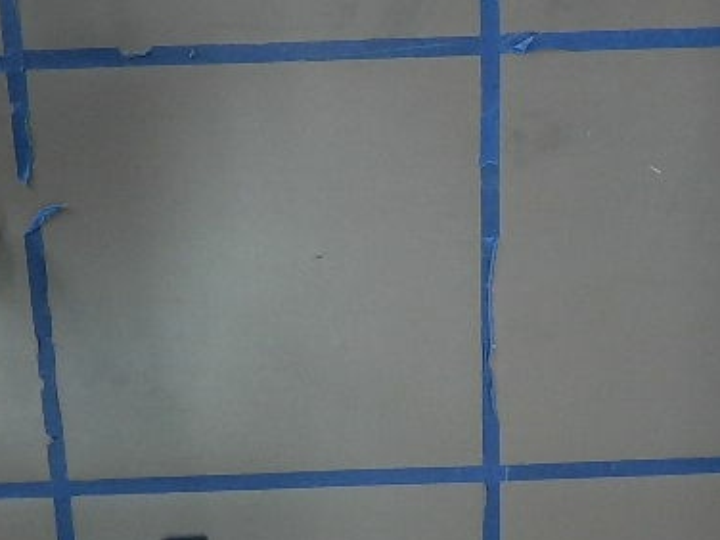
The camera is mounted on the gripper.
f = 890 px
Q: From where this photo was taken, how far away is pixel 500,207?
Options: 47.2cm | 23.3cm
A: 47.2cm
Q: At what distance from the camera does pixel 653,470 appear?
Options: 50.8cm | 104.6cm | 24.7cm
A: 50.8cm
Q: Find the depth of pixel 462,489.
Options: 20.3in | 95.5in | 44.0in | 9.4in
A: 20.3in
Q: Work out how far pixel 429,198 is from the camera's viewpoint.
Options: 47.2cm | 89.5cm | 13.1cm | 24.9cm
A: 47.2cm
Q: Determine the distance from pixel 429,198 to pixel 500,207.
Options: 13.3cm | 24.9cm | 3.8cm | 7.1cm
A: 3.8cm
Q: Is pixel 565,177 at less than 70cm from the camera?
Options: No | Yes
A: Yes
